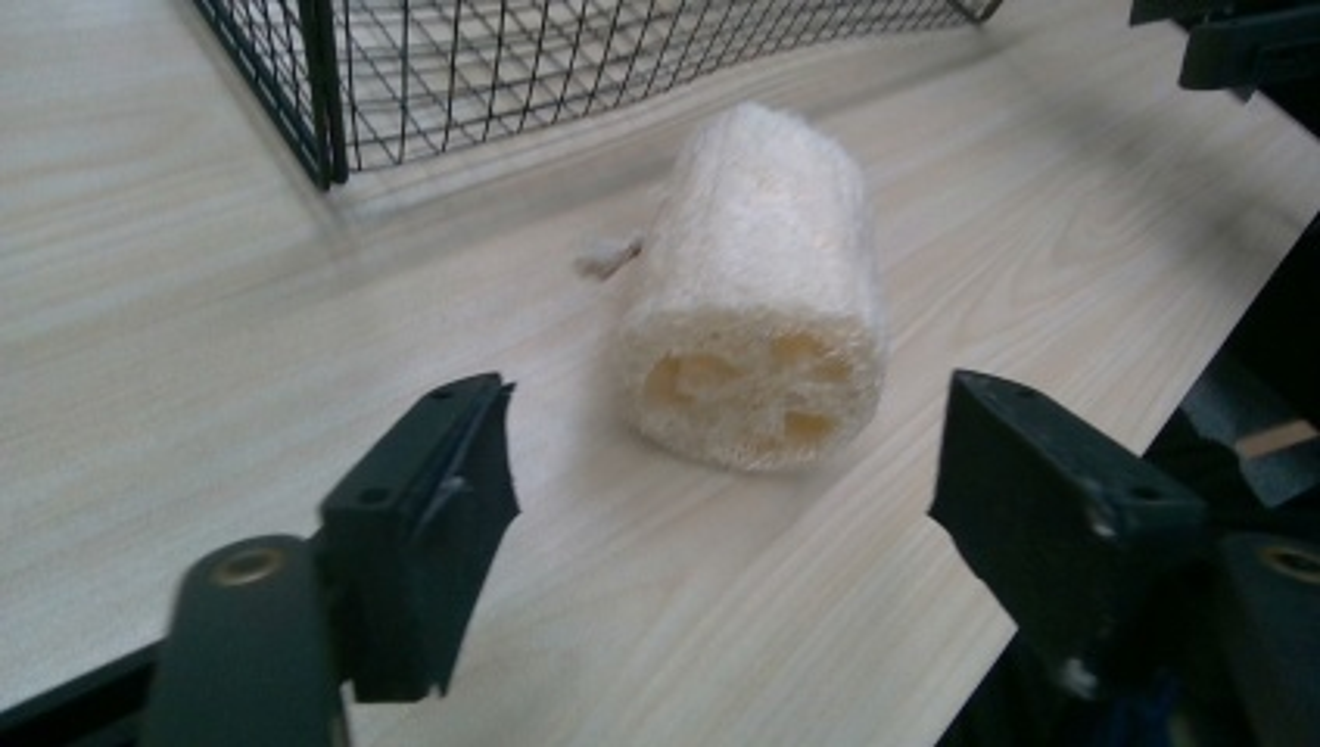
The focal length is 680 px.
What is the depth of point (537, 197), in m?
0.216
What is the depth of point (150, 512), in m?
0.140
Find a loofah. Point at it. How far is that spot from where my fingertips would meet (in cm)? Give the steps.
Where the fingertips would meet: pixel (718, 418), depth ≈ 11.4 cm
Loofah: pixel (761, 315), depth ≈ 13.6 cm
Forward = object depth − fingertip depth = 13.6 − 11.4 = 2.2 cm
Right of the fingertips ≈ 1.1 cm
Down from the fingertips ≈ -1.9 cm
Distance = √(forward² + right² + down²) = √(2.2² + 1.1² + (-1.9)²) = 3.1 cm
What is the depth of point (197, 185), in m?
0.179
